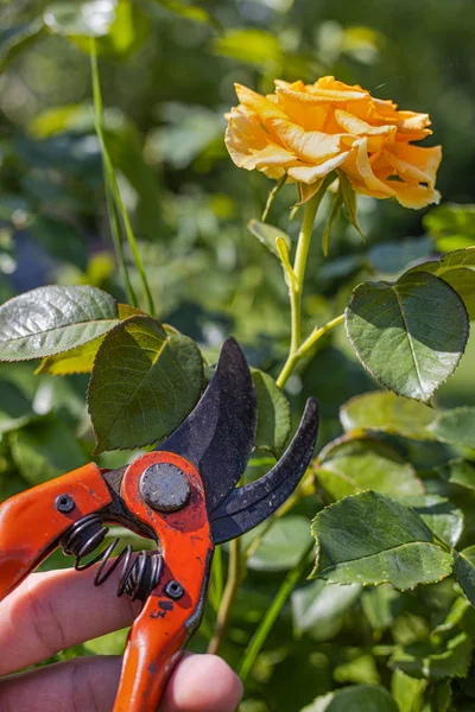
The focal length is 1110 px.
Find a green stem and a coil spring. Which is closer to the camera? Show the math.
Green stem: at (116, 192), depth ~ 46.7 cm
Coil spring: at (131, 569), depth ~ 36.9 cm
Depths: 36.9 < 46.7
Answer: coil spring
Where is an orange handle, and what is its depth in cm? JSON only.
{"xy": [164, 602], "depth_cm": 36.2}
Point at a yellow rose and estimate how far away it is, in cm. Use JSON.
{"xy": [335, 139], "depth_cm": 37.8}
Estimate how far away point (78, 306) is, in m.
0.405
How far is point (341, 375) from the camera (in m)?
0.609
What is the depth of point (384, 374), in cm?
37.5
